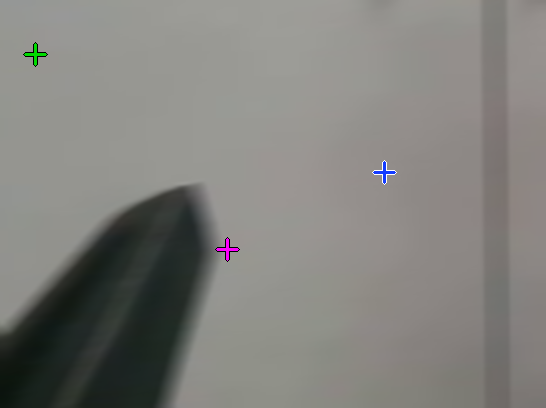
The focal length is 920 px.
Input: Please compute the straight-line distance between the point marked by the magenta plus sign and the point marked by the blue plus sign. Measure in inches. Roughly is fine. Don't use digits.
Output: Five inches
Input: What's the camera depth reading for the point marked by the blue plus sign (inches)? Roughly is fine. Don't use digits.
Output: Twenty-two inches
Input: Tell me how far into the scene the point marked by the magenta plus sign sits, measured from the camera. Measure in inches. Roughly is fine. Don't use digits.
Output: Twenty-four inches
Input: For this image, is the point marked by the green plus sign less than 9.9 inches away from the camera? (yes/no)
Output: No
